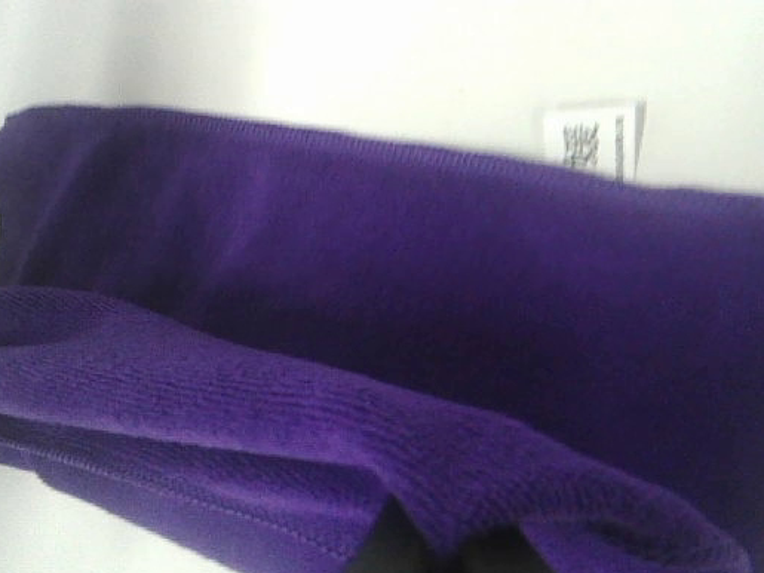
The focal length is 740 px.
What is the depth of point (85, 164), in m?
0.286
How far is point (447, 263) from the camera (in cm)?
22.4
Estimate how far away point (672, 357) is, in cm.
19.5
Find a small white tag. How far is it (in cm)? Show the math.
Position in the image: (595, 140)
Edge pixels: (542, 140), (641, 140)
Apparent size = 641 − 542 = 99 px
Real size ≈ 2.7 cm
Depth = focal length × real size ÷ apparent size = 740 × 2.7 ÷ 99 = 20.2 cm
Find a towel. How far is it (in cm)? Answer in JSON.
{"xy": [479, 267], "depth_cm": 21.9}
